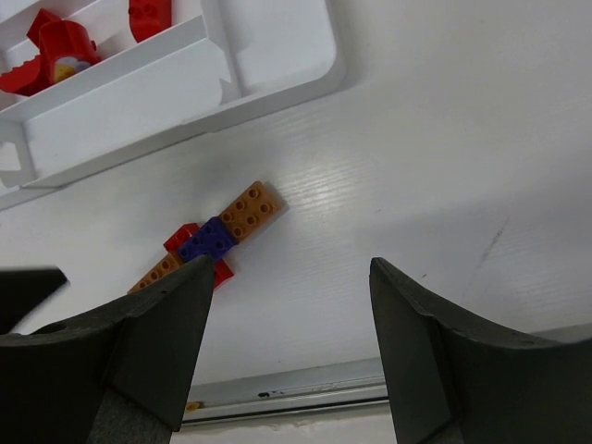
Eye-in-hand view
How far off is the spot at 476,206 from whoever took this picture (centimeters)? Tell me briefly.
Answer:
27.3 centimetres, roughly.
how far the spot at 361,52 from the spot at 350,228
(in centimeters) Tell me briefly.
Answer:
Estimated: 14.2 centimetres.
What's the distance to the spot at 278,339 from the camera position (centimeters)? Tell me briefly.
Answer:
That's 32.9 centimetres.
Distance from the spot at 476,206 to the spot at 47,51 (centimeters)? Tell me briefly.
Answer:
Roughly 37.8 centimetres.
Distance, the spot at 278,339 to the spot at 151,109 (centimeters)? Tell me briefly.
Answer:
Roughly 24.6 centimetres.
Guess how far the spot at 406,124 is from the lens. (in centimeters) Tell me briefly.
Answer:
It's 28.2 centimetres away.
